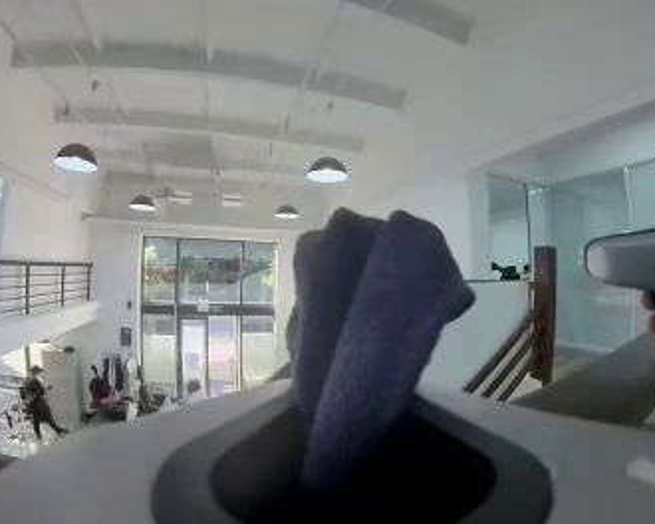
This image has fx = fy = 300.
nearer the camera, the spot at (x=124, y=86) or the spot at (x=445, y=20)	spot at (x=445, y=20)
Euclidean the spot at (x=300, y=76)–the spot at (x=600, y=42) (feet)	9.7
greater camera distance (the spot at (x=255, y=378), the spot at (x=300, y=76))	spot at (x=255, y=378)
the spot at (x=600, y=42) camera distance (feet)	4.0
